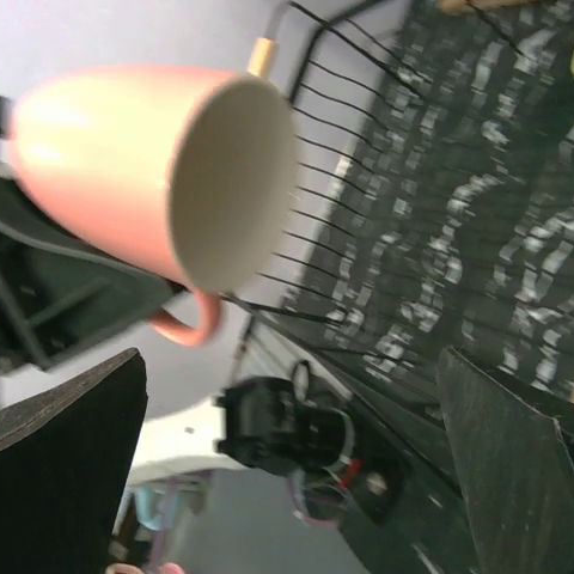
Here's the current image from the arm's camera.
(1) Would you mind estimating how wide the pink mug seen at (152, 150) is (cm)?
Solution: 9.9 cm.
